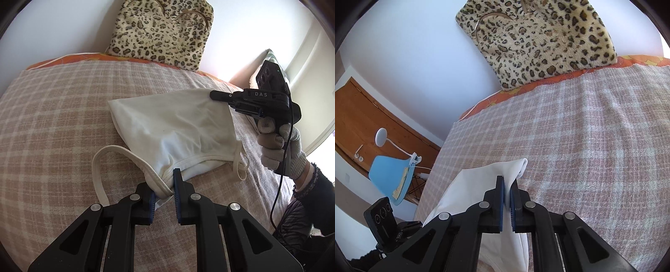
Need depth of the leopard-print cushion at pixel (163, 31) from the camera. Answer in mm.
349
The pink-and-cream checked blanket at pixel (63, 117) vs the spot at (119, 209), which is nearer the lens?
spot at (119, 209)
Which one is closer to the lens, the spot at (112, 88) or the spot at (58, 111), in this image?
spot at (58, 111)
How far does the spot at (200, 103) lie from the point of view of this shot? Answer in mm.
219
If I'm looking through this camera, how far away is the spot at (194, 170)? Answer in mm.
169
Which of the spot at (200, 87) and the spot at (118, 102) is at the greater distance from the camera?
spot at (200, 87)
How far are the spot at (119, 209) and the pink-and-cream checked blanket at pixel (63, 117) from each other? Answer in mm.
195
